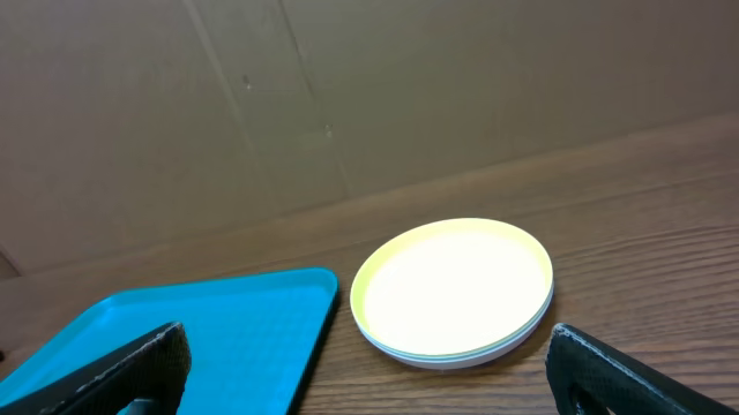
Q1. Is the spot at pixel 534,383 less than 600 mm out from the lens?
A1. yes

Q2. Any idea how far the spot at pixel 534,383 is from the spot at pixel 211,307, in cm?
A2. 38.3 cm

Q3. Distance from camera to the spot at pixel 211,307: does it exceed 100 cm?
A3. no

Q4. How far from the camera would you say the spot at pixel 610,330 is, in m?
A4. 0.280 m

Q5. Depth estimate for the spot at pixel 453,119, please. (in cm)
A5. 58.2 cm

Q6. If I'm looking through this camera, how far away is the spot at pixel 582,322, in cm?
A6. 29.3 cm

